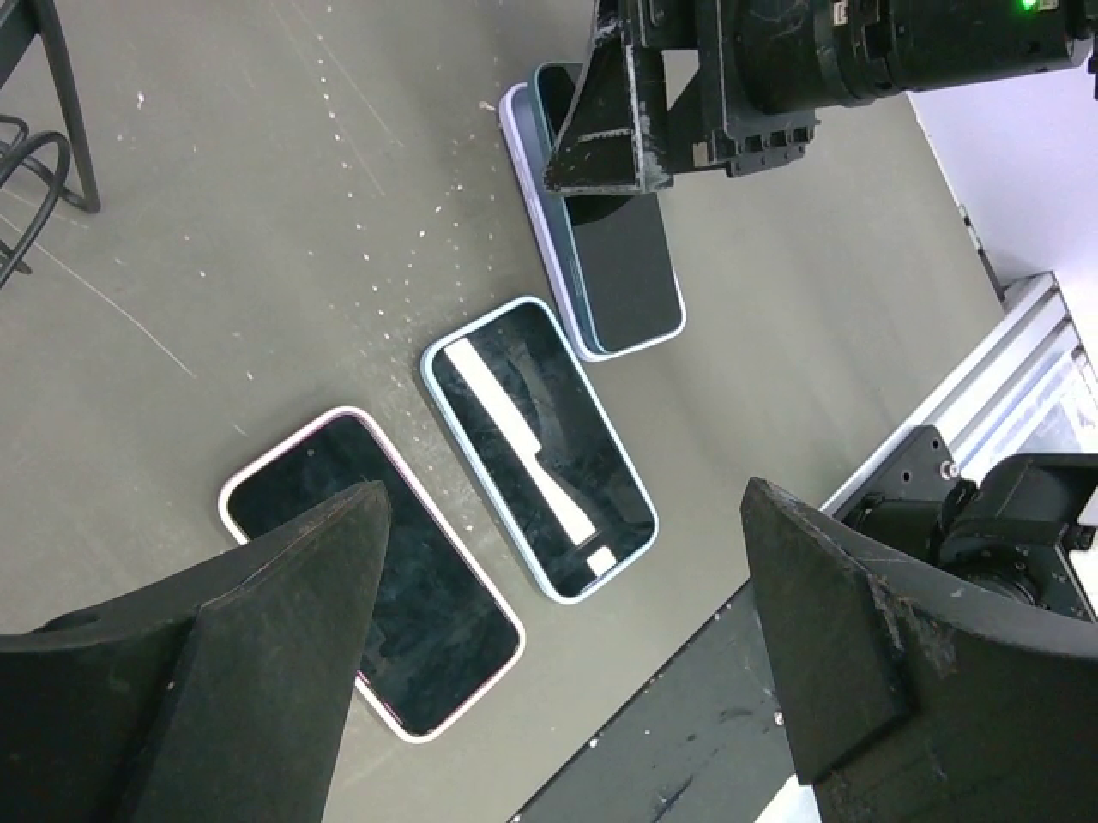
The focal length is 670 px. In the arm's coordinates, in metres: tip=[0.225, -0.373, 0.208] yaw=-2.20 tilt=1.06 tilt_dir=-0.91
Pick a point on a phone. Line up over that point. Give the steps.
Phone: pixel (618, 275)
Where the gripper would land: (386, 497)
Gap right in the picture: about 0.118 m
Gap up in the picture: about 0.120 m
Picture right, in the arm's axes = (cos(yaw), sin(yaw)) = (cos(-2.20), sin(-2.20)) = (-0.589, -0.808)
Picture up, in the arm's axes = (-sin(yaw), cos(yaw)) = (0.808, -0.589)
Move = gap right * picture right + gap up * picture up = 0.118 * (-0.589, -0.808) + 0.120 * (0.808, -0.589) = (0.027, -0.166) m
New position = tip + move = (0.225, -0.373) + (0.027, -0.166) = (0.252, -0.539) m
Length of the move = sqrt(0.027^2 + (-0.166)^2) = 0.168 m
Lined up already (within 0.02 m)? 0.168 >= 0.02, so no
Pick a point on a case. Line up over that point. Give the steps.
Case: pixel (524, 146)
Where the gripper would land: (386, 497)
Gap right in the picture: about 0.062 m
Gap up in the picture: about 0.182 m
Picture right, in the arm's axes = (cos(yaw), sin(yaw)) = (cos(-2.20), sin(-2.20)) = (-0.589, -0.808)
Picture up, in the arm's axes = (-sin(yaw), cos(yaw)) = (0.808, -0.589)
Move = gap right * picture right + gap up * picture up = 0.062 * (-0.589, -0.808) + 0.182 * (0.808, -0.589) = (0.111, -0.157) m
New position = tip + move = (0.225, -0.373) + (0.111, -0.157) = (0.336, -0.530) m
Length of the move = sqrt(0.111^2 + (-0.157)^2) = 0.192 m
Lined up already (within 0.02 m)? 0.192 >= 0.02, so no
